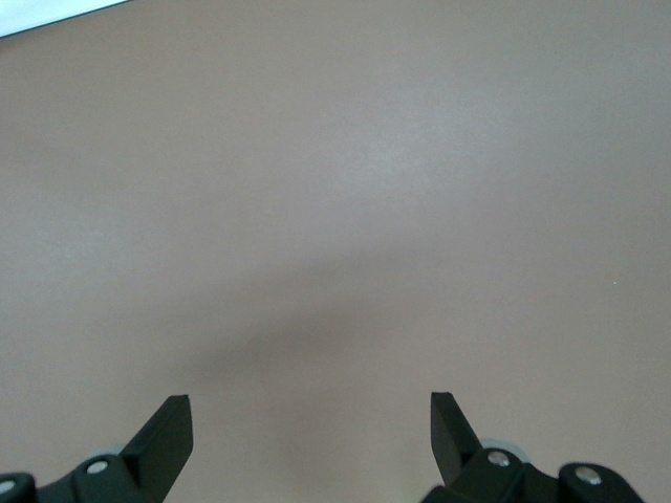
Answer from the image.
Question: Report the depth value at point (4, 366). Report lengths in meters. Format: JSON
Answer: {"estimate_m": 0.68}

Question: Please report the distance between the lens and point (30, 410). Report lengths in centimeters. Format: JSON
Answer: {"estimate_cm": 68}

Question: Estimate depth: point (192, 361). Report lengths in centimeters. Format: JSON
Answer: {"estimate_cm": 66}

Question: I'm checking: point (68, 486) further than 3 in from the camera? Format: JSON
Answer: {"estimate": true}

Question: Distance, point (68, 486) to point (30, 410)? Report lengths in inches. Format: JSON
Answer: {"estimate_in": 30}

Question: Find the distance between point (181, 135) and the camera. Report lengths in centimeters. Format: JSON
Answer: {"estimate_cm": 62}

